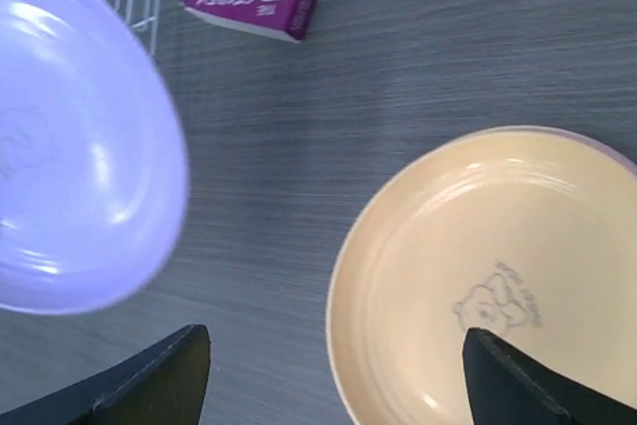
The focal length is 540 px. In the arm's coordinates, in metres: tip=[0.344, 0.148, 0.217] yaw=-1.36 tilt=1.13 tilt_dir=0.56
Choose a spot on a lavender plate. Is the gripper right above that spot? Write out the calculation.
Lavender plate: at (40, 119)
Spot straight below the gripper: (543, 345)
Offset right in the image: about -0.182 m
Offset up in the image: about 0.109 m
Image right, in the arm's axes = (cos(yaw), sin(yaw)) = (cos(-1.36), sin(-1.36)) = (0.209, -0.978)
Image up, in the arm's axes = (-sin(yaw), cos(yaw)) = (0.978, 0.209)
Move = offset right * image right + offset up * image up = -0.182 * (0.209, -0.978) + 0.109 * (0.978, 0.209) = (0.069, 0.201) m
Goal = tip + move = (0.344, 0.148) + (0.069, 0.201) = (0.413, 0.349) m
Distance to move = sqrt(0.069^2 + 0.201^2) = 0.213 m
Lined up (within 0.02 m)? 0.213 >= 0.02, so no
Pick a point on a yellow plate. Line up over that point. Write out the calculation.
Yellow plate: at (527, 233)
Spot straight below the gripper: (543, 345)
Offset right in the image: about -0.001 m
Offset up in the image: about 0.062 m
Image right, in the arm's axes = (cos(yaw), sin(yaw)) = (cos(-1.36), sin(-1.36)) = (0.209, -0.978)
Image up, in the arm's axes = (-sin(yaw), cos(yaw)) = (0.978, 0.209)
Move = offset right * image right + offset up * image up = -0.001 * (0.209, -0.978) + 0.062 * (0.978, 0.209) = (0.060, 0.014) m
Goal = tip + move = (0.344, 0.148) + (0.060, 0.014) = (0.404, 0.162) m
Distance to move = sqrt(0.060^2 + 0.014^2) = 0.062 m
Lined up already (within 0.02 m)? 0.062 >= 0.02, so no
